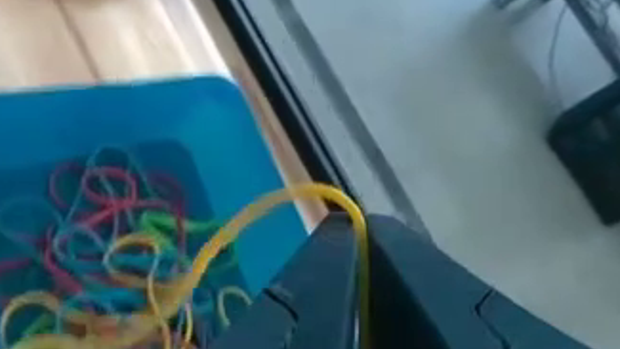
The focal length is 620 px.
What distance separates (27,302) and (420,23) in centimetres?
231.5

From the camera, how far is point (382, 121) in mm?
2024

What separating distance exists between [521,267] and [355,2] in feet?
3.600

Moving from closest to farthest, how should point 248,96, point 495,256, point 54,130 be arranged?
1. point 54,130
2. point 248,96
3. point 495,256

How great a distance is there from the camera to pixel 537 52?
9.713 feet

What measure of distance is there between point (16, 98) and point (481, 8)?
2.801 meters

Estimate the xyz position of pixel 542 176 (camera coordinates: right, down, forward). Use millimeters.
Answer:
(914, 5, 2441)

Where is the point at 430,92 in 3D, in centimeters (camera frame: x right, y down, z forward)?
(44.0, -30.2, 226.4)

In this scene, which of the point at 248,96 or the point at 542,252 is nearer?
the point at 248,96

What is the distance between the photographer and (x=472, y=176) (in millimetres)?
2165

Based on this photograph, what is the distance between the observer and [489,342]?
0.065 meters

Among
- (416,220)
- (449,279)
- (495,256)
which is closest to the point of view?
(449,279)

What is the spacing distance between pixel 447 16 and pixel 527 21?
2.258 ft

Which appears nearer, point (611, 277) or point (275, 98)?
point (275, 98)

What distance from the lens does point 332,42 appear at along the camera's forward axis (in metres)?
2.068

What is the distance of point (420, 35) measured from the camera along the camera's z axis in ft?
7.944

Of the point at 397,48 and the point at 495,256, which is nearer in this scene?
the point at 495,256

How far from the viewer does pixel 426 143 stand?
2108 mm

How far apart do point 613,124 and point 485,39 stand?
64.9 cm

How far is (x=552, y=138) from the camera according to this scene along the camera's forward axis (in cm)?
261.5

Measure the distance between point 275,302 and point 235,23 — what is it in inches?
19.02

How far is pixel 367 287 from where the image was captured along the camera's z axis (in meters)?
0.096

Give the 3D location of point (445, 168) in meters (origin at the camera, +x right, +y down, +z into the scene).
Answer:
(0.455, -0.022, 2.095)
